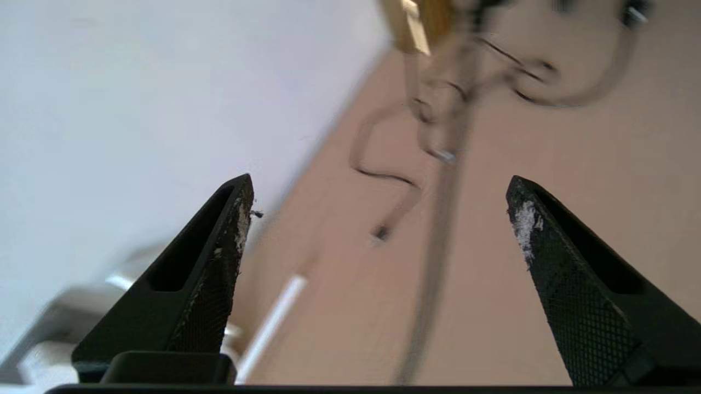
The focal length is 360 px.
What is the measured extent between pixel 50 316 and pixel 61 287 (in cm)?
3.1

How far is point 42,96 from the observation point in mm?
319

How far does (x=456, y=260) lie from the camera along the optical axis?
0.408 m

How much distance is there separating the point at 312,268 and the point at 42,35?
1.176 ft

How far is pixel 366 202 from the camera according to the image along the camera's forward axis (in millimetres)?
497

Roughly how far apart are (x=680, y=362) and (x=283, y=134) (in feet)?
1.687

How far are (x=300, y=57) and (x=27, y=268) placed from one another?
0.403m

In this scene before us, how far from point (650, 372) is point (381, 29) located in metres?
0.664

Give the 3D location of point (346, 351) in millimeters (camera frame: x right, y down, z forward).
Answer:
(-4, 174, 408)

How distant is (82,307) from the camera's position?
1.273 ft

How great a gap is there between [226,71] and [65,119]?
17.5cm

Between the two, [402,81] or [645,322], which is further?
[402,81]

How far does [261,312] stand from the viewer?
47.4cm

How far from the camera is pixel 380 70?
62.0 centimetres

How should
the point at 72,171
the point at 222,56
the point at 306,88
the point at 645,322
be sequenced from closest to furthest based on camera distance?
1. the point at 645,322
2. the point at 72,171
3. the point at 222,56
4. the point at 306,88

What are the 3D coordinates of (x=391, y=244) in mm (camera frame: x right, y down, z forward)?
(52, 57, 450)

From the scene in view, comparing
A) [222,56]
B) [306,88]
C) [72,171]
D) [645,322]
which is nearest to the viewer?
[645,322]

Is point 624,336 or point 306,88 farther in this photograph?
point 306,88

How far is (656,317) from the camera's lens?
6.8cm

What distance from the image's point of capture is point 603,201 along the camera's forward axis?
0.376 meters

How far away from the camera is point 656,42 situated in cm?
44.2

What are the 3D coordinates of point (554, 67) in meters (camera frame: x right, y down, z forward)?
(0.275, -0.177, 0.483)
